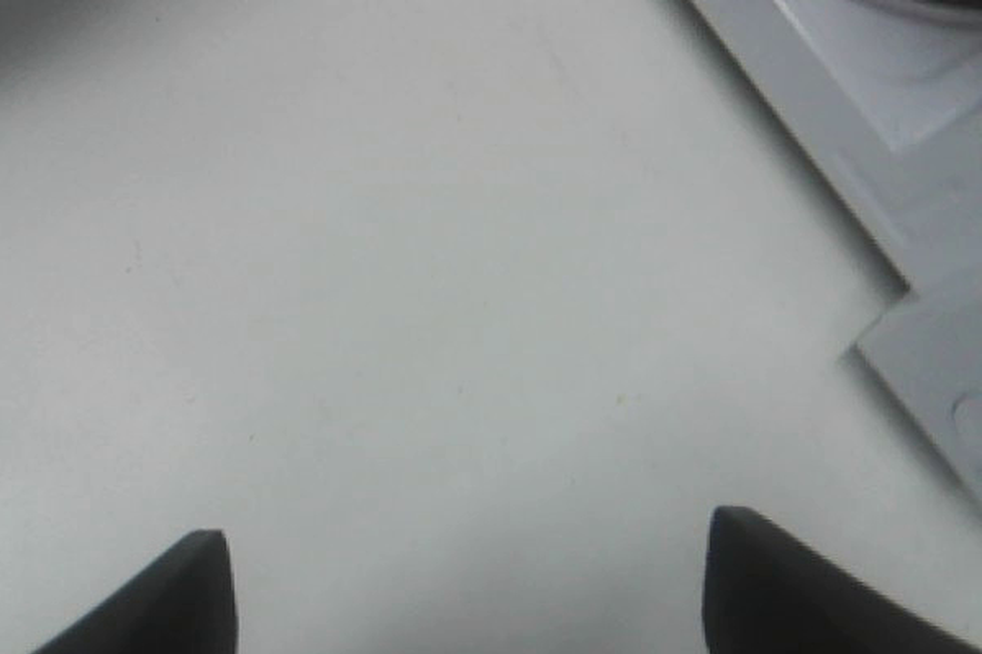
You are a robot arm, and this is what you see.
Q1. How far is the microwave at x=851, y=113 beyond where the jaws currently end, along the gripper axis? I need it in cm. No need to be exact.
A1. Around 14 centimeters.

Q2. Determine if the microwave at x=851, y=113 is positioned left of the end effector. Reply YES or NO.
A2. NO.

